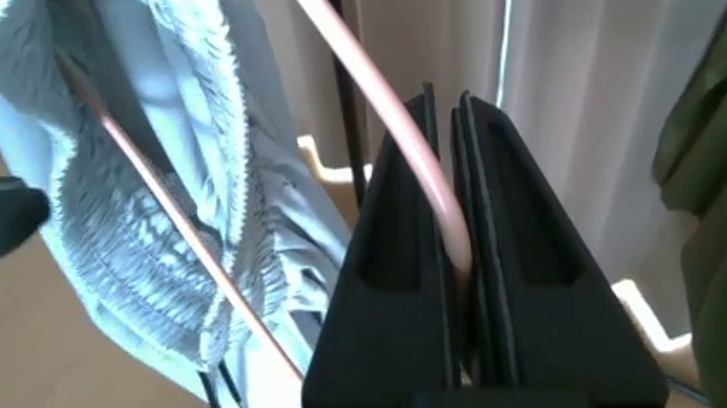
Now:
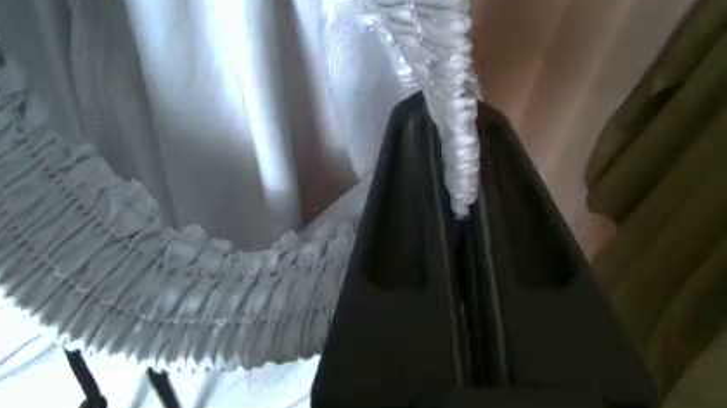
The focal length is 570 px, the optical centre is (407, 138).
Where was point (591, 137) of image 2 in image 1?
[653, 137]
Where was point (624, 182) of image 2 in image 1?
[696, 177]
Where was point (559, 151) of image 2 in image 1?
[626, 150]
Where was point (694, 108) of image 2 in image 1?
out of view
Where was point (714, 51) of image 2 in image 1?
out of view
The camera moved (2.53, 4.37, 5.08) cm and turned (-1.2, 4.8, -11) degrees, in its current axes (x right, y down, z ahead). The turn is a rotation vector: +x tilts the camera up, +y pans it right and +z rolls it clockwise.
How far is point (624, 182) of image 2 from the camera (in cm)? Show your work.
In image 1: (696, 177)
Lens distortion: small
Corrected for the turn = (696, 177) rotated by (1.2, -4.8, 11) degrees = (627, 212)
Shift in y = 212 - 182 = 30 px
Pixels from centre = 212 - 138 = 74 px
Depth = (focal length * move down - pixels from centre * move ahead) / shift = (570 * 4.37 - 74 * 5.08) / 30 = (2490.9 - 375.92) / 30 = 2114.98 / 30 = 70.5 cm
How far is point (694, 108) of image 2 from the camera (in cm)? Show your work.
In image 1: out of view, so can't triangulate
Depth: about 58.3 cm
